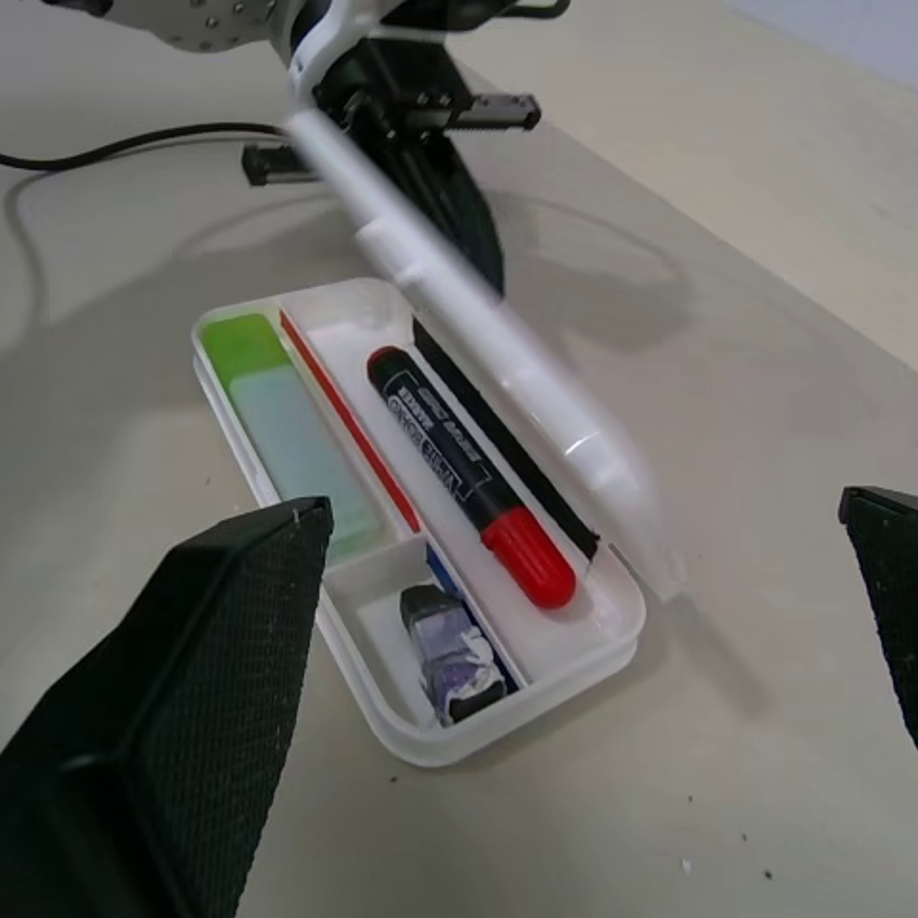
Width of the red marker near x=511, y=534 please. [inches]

It measures about 0.7 in.

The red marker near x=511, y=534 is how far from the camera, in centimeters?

Roughly 25.3 cm from the viewpoint.

